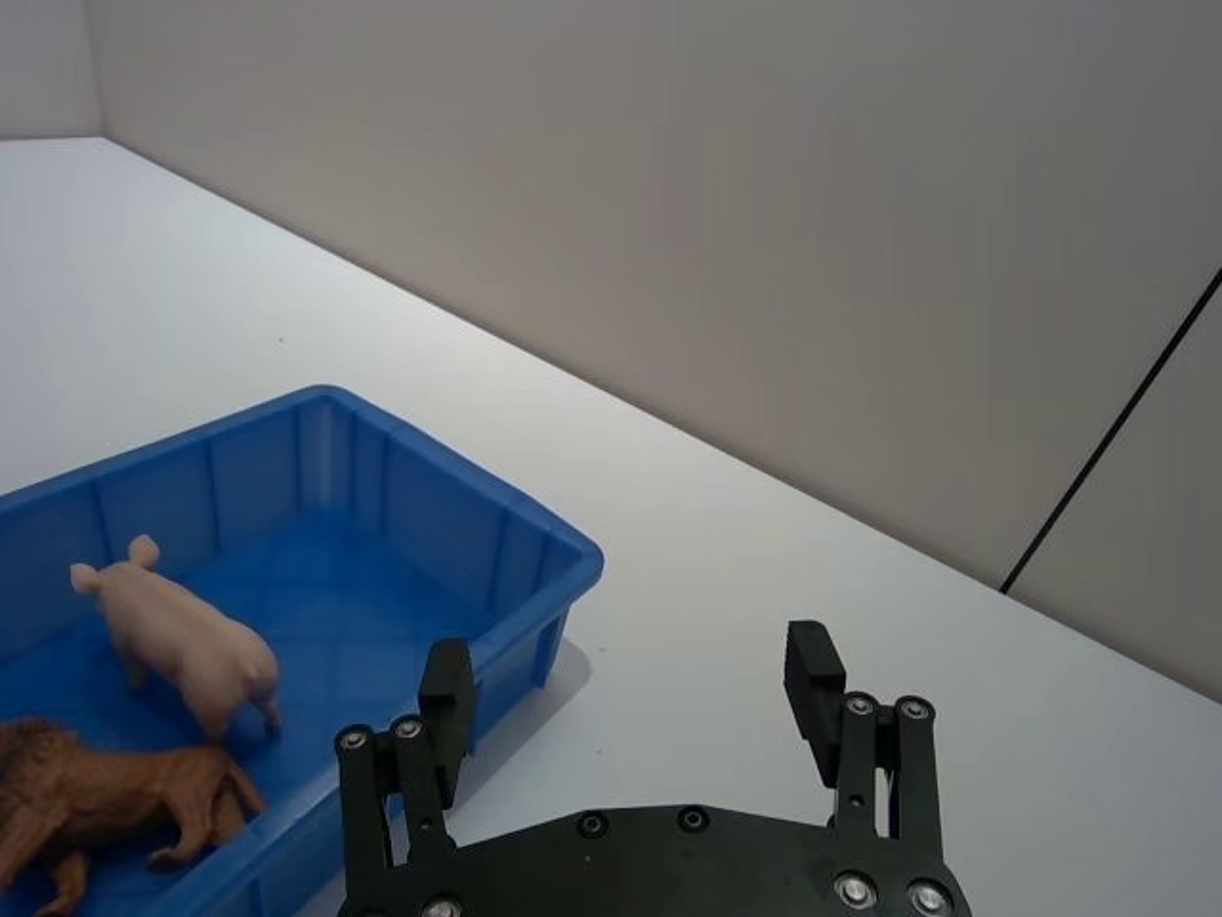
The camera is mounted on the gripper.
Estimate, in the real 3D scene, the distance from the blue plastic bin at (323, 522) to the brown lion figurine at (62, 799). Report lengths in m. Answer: 0.182 meters
